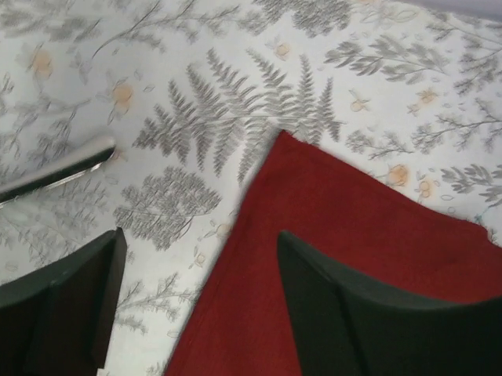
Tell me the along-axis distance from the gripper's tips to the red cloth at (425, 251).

Something like 5.7 centimeters.

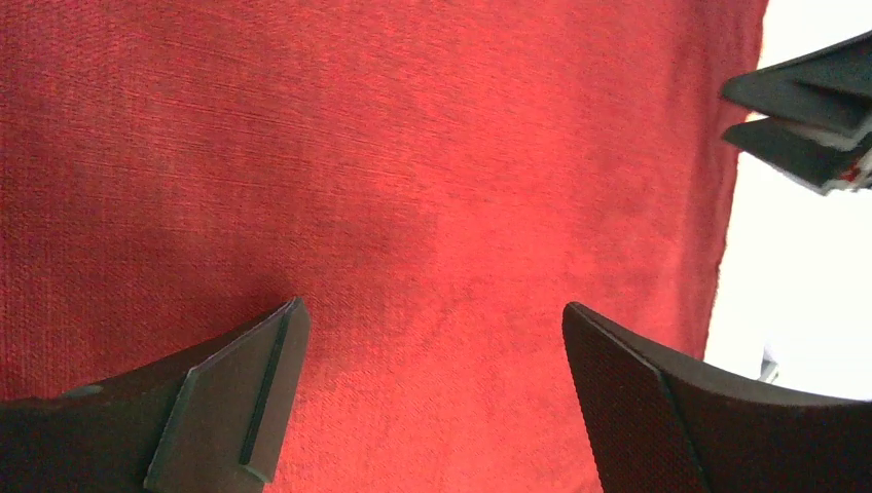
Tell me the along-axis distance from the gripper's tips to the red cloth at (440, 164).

Something like 6.5 centimeters.

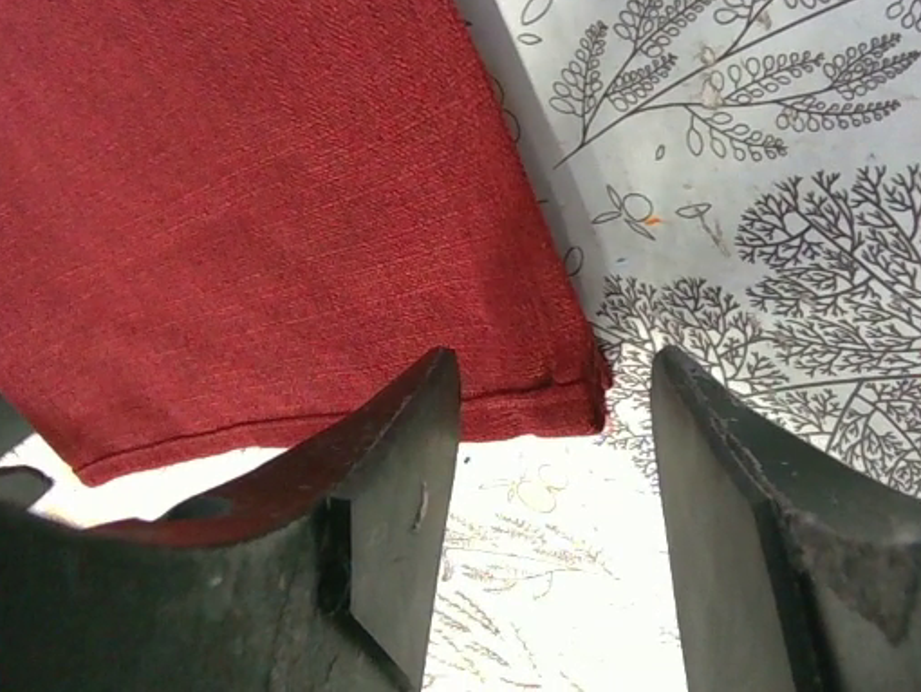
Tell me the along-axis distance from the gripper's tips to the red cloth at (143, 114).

Something like 7.1 centimeters.

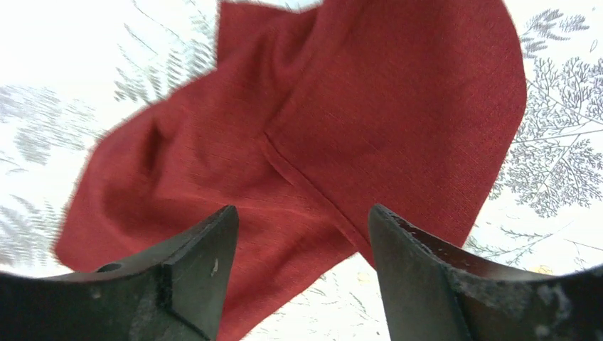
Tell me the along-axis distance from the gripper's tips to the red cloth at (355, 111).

Something like 9.2 centimeters.

